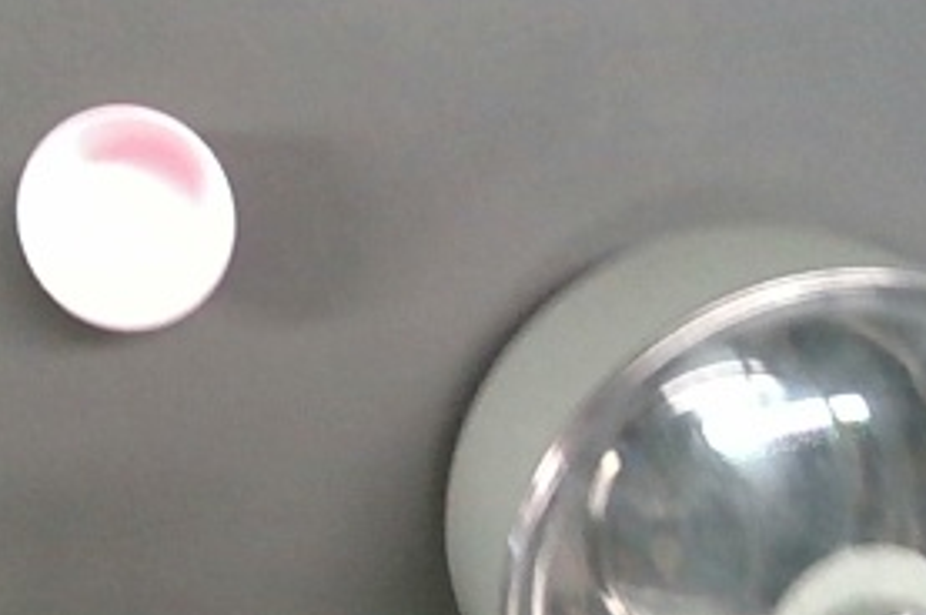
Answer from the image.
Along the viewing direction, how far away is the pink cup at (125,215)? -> 520 millimetres
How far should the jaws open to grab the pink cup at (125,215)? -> 88 millimetres
